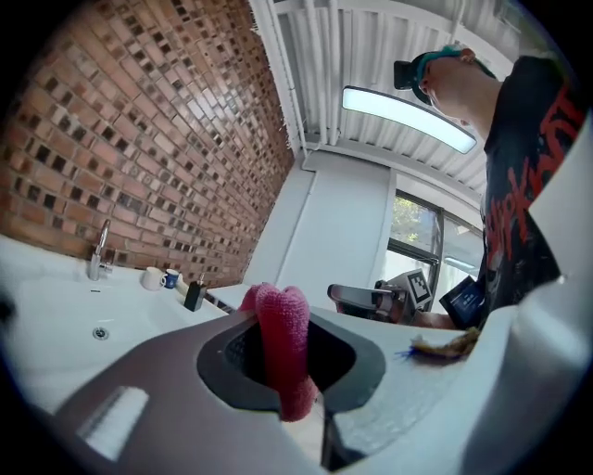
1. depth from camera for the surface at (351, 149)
5.2 feet
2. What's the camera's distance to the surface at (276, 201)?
5.6 feet
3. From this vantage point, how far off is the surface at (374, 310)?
0.6 feet
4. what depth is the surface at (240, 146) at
2.9 feet
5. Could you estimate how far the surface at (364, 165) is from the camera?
5.4 feet
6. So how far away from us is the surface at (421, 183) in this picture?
4.8 feet
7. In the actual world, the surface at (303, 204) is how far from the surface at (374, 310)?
5.1 feet
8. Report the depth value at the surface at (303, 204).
5.4 feet
